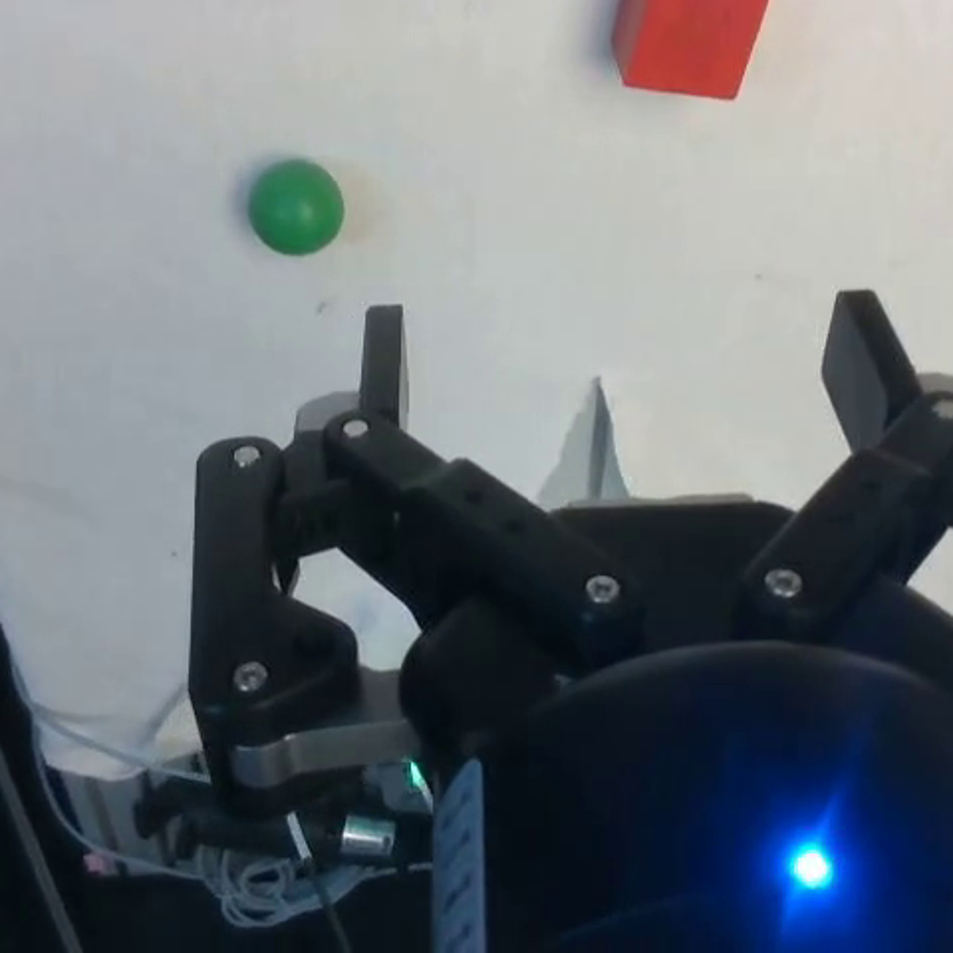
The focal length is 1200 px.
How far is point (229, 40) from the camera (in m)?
0.537
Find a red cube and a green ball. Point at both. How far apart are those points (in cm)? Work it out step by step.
Red cube: at (674, 44), depth ≈ 49.4 cm
Green ball: at (294, 199), depth ≈ 54.8 cm
Gap across the image ≈ 16.9 cm
Depth gap = 54.8 - 49.4 = 5.4 cm
Total distance = √(gap across the image² + depth gap²) = √(16.9² + 5.4²) = 17.7 cm
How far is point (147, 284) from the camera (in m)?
0.621
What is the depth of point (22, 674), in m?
0.826
